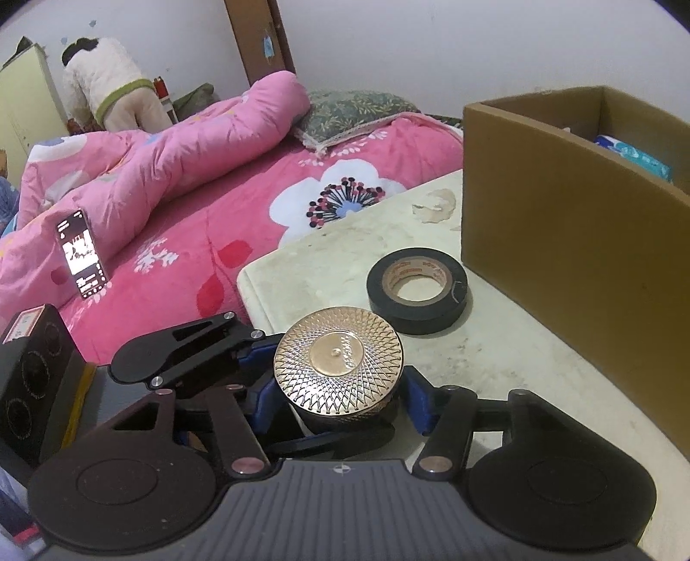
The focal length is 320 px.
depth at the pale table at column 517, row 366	166 millimeters.
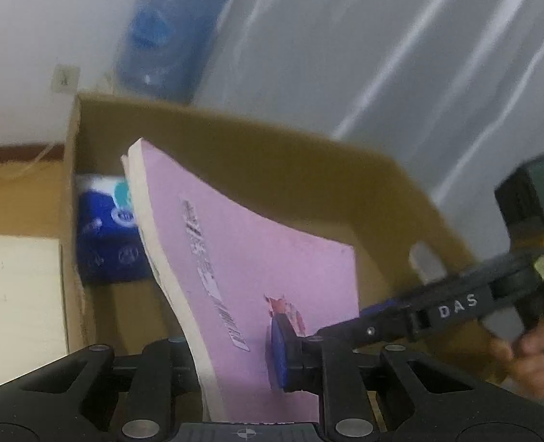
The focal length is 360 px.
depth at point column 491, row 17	360 millimeters.
